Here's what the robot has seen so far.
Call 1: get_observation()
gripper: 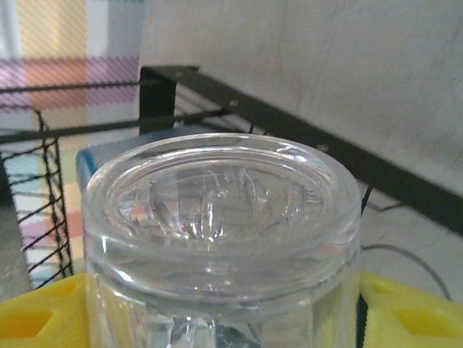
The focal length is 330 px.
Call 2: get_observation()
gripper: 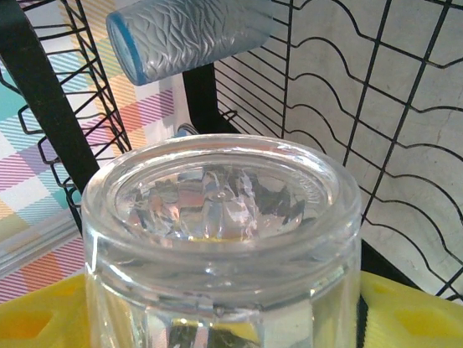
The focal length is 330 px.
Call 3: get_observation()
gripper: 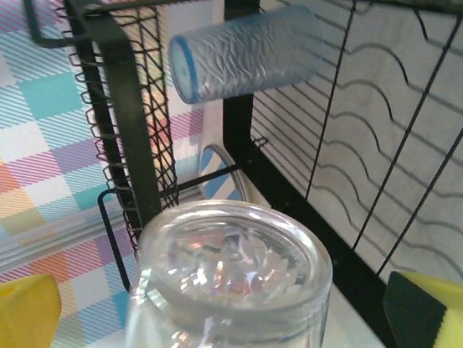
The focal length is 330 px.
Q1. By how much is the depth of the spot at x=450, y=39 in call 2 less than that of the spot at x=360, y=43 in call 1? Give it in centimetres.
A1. 3.7 centimeters

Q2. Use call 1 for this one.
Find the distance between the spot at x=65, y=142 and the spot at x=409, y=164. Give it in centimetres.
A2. 54.6 centimeters

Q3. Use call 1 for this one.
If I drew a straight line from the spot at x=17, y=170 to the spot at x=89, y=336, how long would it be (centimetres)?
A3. 58.9 centimeters

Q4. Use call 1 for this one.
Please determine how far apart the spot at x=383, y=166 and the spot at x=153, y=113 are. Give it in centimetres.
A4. 29.1 centimeters

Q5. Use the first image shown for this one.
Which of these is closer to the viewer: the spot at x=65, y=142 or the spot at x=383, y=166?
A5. The spot at x=383, y=166

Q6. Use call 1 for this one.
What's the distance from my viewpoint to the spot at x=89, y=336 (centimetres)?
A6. 7.9 centimeters

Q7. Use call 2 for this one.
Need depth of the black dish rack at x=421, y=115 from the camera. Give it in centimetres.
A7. 24.5 centimeters

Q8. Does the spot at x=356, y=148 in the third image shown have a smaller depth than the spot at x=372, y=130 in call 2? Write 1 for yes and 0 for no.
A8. 0

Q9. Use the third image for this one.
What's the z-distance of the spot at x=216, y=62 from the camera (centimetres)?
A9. 29.6 centimeters

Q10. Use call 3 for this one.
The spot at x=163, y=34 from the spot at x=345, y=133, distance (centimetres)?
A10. 39.1 centimeters

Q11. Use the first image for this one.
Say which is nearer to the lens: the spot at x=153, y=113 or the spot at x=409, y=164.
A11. The spot at x=409, y=164

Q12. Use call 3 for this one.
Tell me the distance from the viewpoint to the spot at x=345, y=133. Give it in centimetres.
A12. 36.0 centimeters

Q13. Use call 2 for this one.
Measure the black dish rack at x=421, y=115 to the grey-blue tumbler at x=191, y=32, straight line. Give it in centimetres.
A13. 19.7 centimeters

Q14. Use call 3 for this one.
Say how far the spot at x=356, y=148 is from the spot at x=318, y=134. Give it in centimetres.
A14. 5.7 centimeters

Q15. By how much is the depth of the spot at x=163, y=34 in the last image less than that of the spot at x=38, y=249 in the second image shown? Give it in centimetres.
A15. 28.6 centimeters

